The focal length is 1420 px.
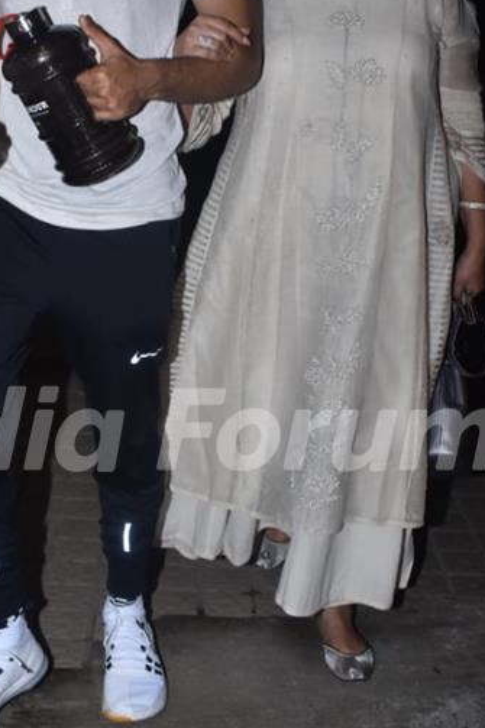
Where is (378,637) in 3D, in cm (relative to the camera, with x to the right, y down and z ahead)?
(36, 72, 387)

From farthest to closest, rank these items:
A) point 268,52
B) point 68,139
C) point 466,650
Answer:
point 466,650
point 268,52
point 68,139

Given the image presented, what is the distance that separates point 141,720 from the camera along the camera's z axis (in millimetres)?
3350

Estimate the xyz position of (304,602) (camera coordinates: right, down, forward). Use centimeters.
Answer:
(15, 57, 351)

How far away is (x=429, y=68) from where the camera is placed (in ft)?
10.7

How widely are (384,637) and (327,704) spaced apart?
0.41m

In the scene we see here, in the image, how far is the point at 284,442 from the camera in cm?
345

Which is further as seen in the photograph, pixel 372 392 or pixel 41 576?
pixel 41 576

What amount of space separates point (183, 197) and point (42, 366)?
2.96 metres

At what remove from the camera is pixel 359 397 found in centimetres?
343

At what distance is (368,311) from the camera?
336 cm

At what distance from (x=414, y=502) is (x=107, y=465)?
76 centimetres

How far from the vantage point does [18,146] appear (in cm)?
288

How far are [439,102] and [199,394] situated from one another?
0.93 m

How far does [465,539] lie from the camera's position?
14.9 feet

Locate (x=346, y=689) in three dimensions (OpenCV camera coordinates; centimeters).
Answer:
(25, 79, 358)

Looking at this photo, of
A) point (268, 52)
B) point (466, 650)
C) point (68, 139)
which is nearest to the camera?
point (68, 139)

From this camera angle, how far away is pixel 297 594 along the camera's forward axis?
3500 millimetres

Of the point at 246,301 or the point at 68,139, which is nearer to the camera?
the point at 68,139

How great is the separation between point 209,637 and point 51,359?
2483mm

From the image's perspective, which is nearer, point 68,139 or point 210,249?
point 68,139

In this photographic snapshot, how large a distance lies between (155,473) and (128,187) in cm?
71

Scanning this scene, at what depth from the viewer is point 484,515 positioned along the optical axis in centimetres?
475
